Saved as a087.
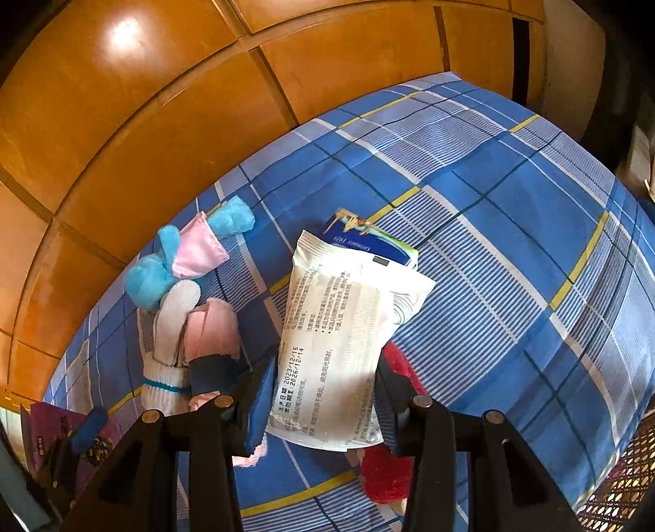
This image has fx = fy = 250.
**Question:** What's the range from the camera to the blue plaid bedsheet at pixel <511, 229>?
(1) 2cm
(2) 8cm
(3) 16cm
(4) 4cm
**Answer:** 3

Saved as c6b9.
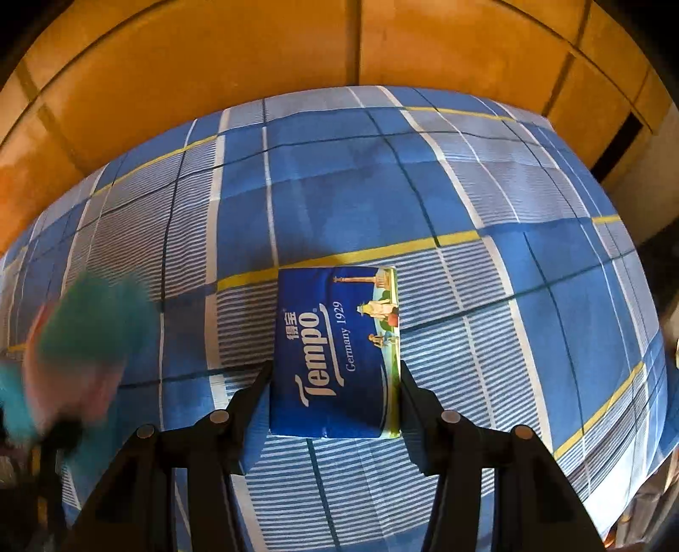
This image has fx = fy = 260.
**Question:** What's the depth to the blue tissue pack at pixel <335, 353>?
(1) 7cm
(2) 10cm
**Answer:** 2

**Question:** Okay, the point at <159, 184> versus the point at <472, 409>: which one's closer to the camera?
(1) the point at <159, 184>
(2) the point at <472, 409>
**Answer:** 2

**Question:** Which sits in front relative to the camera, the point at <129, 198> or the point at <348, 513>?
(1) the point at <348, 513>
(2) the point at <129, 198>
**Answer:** 1

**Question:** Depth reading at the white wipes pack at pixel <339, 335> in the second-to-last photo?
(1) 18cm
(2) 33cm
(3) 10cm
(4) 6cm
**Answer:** 3

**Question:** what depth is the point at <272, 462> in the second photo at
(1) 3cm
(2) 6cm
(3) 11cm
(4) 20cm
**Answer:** 3

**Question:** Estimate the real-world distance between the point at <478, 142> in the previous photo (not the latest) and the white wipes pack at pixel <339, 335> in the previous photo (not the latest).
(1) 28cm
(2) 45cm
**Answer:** 1

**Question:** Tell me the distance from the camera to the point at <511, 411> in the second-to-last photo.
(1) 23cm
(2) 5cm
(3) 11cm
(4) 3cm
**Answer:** 3

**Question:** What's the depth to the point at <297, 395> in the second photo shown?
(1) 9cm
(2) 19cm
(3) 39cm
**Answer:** 1

